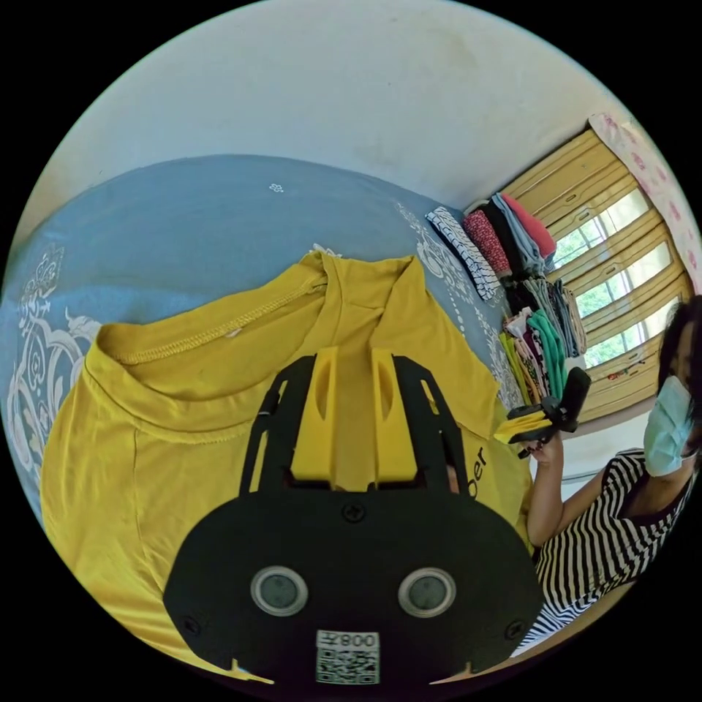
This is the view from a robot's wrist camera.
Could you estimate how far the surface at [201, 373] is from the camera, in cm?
19.0 centimeters.
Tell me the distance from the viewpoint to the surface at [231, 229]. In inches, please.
10.2 inches.
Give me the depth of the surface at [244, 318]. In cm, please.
23.2 centimeters.
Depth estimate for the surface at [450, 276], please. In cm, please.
62.8 centimeters.
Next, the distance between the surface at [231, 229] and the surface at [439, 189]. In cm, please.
122.0 centimeters.
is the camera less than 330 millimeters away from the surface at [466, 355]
No.
